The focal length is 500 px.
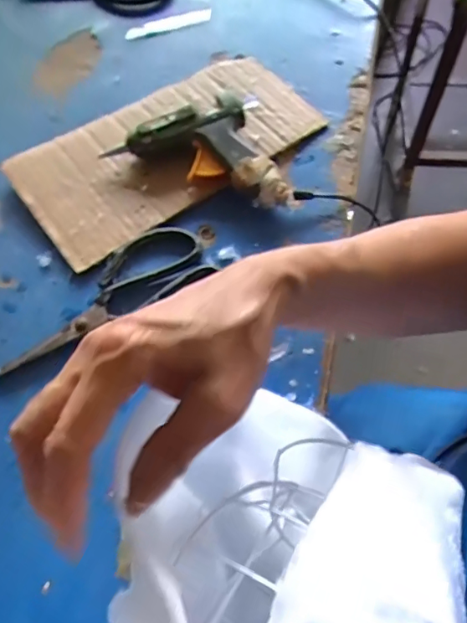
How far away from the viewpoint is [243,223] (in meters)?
0.43

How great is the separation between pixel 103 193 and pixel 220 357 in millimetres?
303

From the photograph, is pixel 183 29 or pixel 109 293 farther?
pixel 183 29

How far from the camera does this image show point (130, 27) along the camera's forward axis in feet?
1.92

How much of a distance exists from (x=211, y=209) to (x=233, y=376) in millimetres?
269

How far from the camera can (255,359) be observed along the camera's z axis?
0.669ft

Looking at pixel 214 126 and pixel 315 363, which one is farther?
pixel 214 126

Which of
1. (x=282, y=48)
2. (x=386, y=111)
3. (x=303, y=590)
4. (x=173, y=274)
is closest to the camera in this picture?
(x=303, y=590)

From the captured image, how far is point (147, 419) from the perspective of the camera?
22.5cm

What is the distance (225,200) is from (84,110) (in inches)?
7.77

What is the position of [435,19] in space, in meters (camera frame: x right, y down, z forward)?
(0.588, -0.848, 1.454)

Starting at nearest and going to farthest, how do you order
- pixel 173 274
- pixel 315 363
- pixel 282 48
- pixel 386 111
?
pixel 315 363 < pixel 173 274 < pixel 282 48 < pixel 386 111

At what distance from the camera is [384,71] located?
1391mm

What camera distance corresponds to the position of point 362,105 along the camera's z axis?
505 millimetres

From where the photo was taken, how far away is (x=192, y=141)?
452 mm

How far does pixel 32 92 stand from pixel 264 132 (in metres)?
0.26

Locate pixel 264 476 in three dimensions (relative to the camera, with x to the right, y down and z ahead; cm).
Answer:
(2.0, 10.5, 32.0)

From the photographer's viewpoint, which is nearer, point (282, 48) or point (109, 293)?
point (109, 293)

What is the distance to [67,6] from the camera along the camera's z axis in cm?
60.2

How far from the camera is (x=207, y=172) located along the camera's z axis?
0.44 m

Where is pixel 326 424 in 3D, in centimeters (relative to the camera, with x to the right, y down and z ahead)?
(6.5, 7.9, 35.0)

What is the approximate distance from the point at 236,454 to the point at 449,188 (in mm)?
1135

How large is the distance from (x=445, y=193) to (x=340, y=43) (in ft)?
2.73
